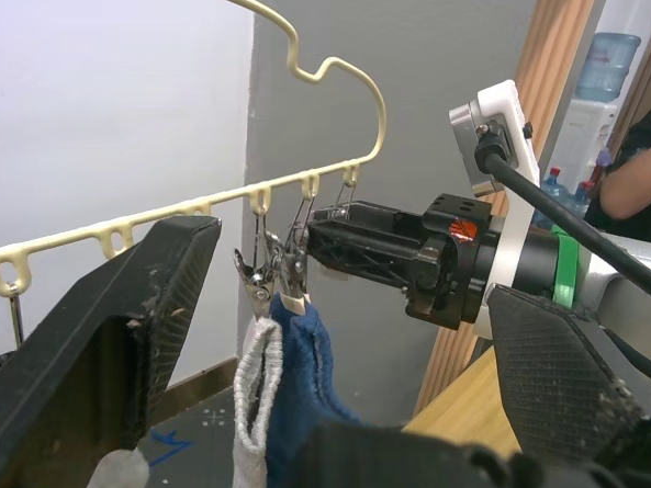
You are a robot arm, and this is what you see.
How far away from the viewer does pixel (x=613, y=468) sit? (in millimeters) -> About 65mm.
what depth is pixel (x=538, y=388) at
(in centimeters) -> The camera is 8cm from pixel (x=538, y=388).
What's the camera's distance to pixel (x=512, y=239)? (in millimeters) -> Maybe 187mm.
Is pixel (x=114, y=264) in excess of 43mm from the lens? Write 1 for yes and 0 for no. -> 1
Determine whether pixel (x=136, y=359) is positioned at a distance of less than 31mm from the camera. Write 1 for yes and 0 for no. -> 0
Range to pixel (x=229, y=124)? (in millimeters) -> 993mm from the camera.
